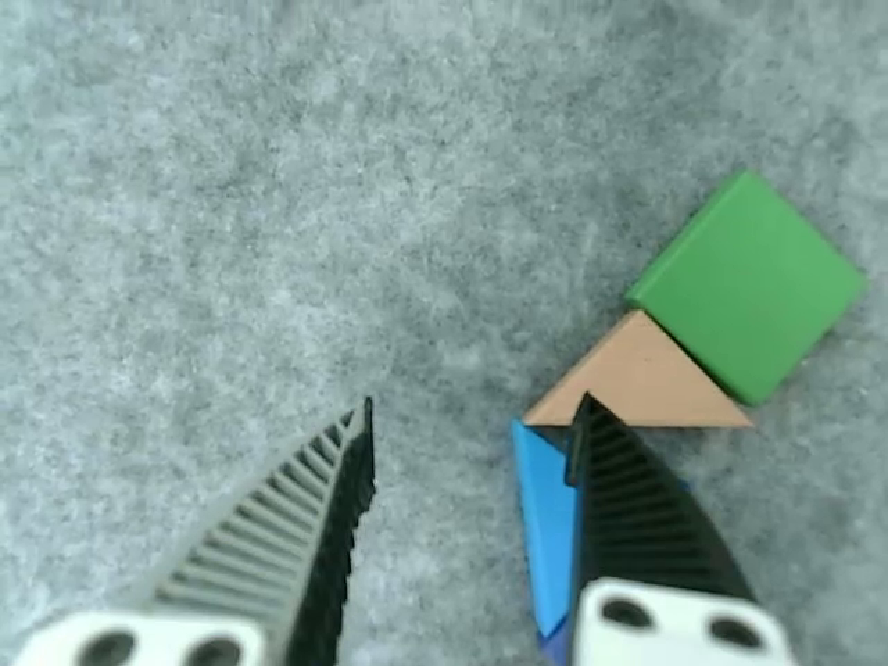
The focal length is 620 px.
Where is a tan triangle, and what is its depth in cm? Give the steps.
Pixel: (641, 387)
Edges: (636, 311), (636, 425)
Apparent size = 425 - 311 = 114 px
Physical size ≈ 2.4 cm
Distance = focal length · physical size / apparent size = 620 · 2.4 / 114 = 13.1 cm
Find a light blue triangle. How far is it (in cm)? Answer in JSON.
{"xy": [544, 533], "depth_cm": 13.4}
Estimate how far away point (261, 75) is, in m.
0.136
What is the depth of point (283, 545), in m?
0.083
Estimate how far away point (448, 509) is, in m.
0.140
